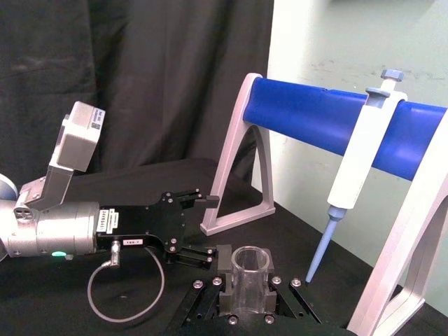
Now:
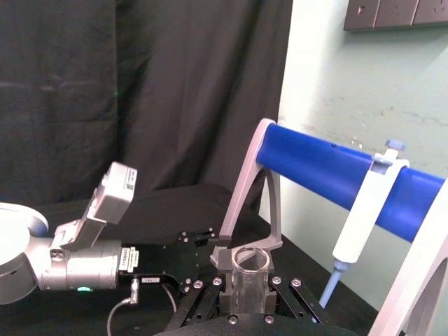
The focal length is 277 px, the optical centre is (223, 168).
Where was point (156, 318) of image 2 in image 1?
[144, 286]
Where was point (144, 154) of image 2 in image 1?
[128, 128]
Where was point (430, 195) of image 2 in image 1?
[431, 128]
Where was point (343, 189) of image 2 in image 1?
[336, 134]
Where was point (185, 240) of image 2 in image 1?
[170, 201]
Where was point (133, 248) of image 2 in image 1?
[112, 209]
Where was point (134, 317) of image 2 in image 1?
[120, 286]
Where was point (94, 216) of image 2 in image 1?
[57, 163]
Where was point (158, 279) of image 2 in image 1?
[141, 241]
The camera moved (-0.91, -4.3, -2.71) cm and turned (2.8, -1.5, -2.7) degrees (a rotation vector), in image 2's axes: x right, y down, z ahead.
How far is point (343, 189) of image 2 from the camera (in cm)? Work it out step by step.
Match in image 1: (336, 134)
Lens distortion: small
Corrected for the turn = (336, 134) rotated by (-2.8, 1.5, 2.7) degrees = (345, 153)
Shift in y = 153 - 189 = -36 px
Pixels from centre = 153 - 168 = -15 px
Depth = (focal length * move down - pixels from centre * move ahead) / shift = (277 * (-4.3) - (-15) * (-2.71)) / (-36) = (-1191.1 - 40.65) / (-36) = -1231.75 / (-36) = 34.2 cm
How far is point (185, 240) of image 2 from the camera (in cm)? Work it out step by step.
Match in image 1: (170, 201)
Lens distortion: small
Corrected for the turn = (170, 201) rotated by (-2.8, 1.5, 2.7) degrees = (175, 212)
Shift in y = 212 - 240 = -28 px
Pixels from centre = 212 - 168 = 44 px
Depth = (focal length * move down - pixels from centre * move ahead) / shift = (277 * (-4.3) - 44 * (-2.71)) / (-28) = (-1191.1 - (-119.24)) / (-28) = -1071.86 / (-28) = 38.3 cm
